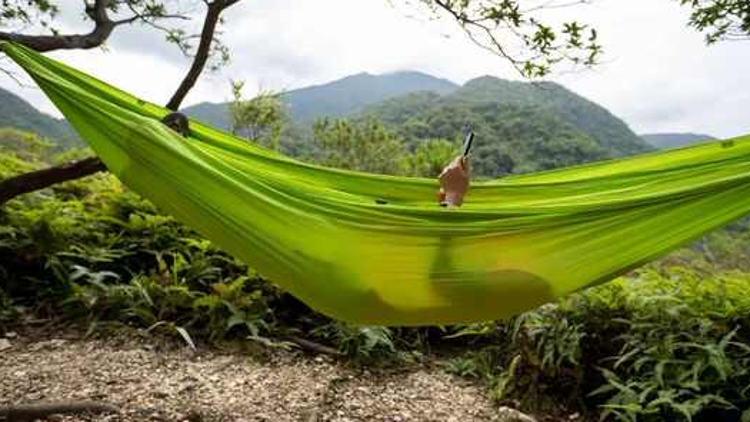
Give me the range from the camera to the fallen twig near 312,346. Answer in feet. 7.1 feet.
How far does the camera sit from the tree branch near 33,40 in feet? 5.7 feet.
Check which of pixel 422,306 and pixel 742,396 is farther from the camera. Pixel 742,396.
Estimate how far the tree branch near 33,40 lies from the fallen twig near 312,346 in the physical scene. Answer in feet. 5.2 feet.
Can you measure pixel 277,226 to pixel 37,275 in feet? 5.7 feet.
Find the depth of pixel 277,226. Answer in feet. 3.9 feet.
